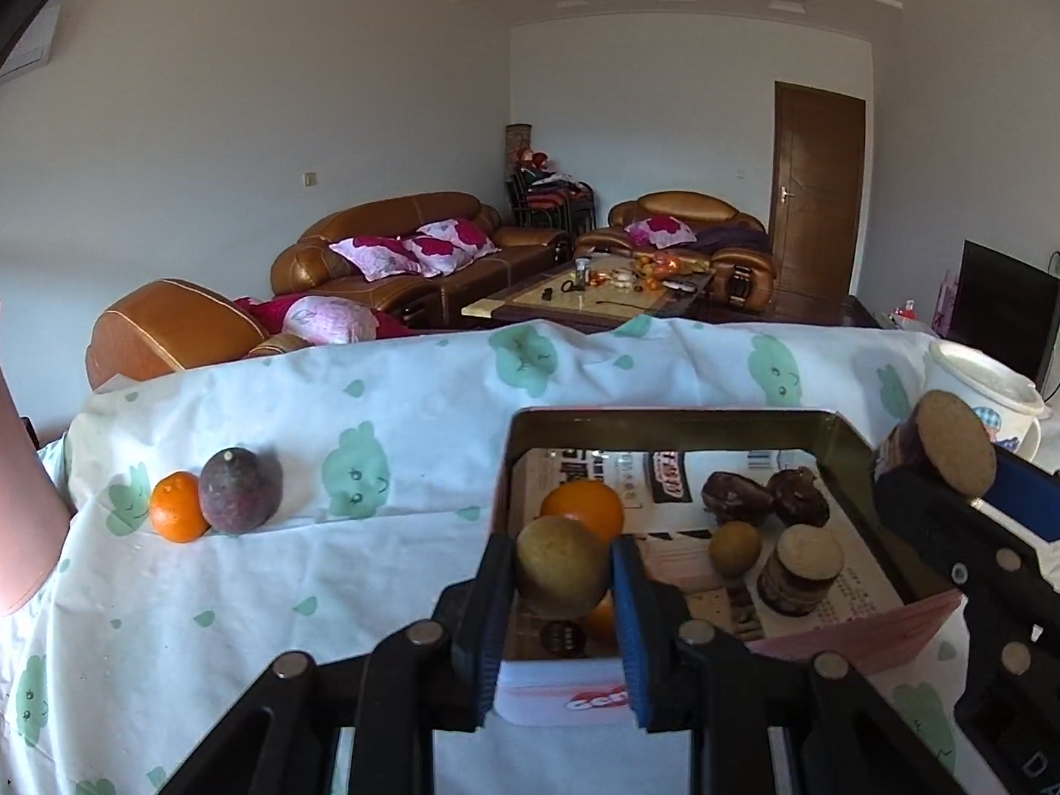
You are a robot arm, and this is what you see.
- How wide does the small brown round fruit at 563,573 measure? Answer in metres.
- 0.023 m
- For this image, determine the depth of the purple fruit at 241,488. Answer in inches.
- 7.9 in
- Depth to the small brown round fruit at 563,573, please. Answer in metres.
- 0.106 m
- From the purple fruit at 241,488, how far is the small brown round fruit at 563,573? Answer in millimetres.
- 201 mm
